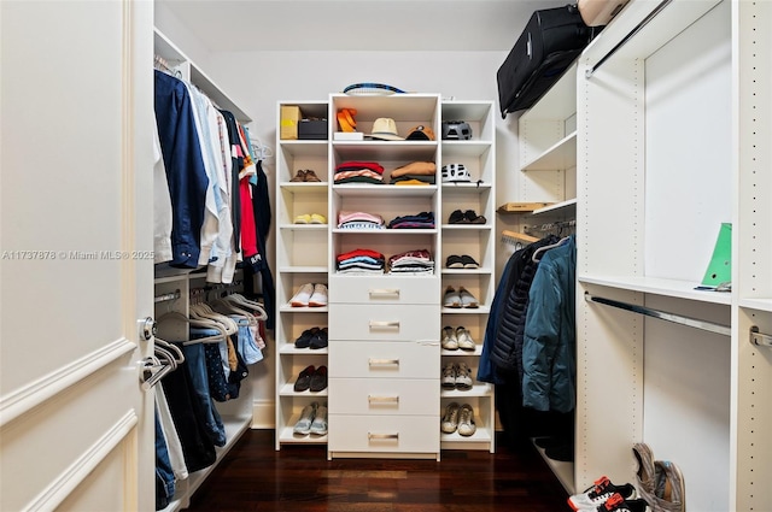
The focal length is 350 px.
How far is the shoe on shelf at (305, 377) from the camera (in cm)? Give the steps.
Endpoints: (309, 365), (299, 392)
Actual size ≈ 16.7 cm
Apparent size = sqrt((309 - 299)^2 + (392 - 365)^2) = 29 px
Depth = focal length * actual size / apparent size = 350 * 16.7 / 29 = 201.6 cm
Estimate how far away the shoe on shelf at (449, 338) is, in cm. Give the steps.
Endpoints: (449, 326), (449, 350)
Actual size ≈ 14.4 cm
Apparent size = 350 - 326 = 24 px
Depth = focal length * actual size / apparent size = 350 * 14.4 / 24 = 210.0 cm
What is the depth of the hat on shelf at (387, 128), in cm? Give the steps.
Endpoints: (370, 134), (404, 139)
Actual size ≈ 19.5 cm
Apparent size = sqrt((404 - 370)^2 + (139 - 134)^2) = 34 px
Depth = focal length * actual size / apparent size = 350 * 19.5 / 34 = 200.7 cm
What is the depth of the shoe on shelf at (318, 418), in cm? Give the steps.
Endpoints: (321, 404), (318, 436)
Actual size ≈ 18.1 cm
Apparent size = sqrt((321 - 318)^2 + (436 - 404)^2) = 32 px
Depth = focal length * actual size / apparent size = 350 * 18.1 / 32 = 198.0 cm
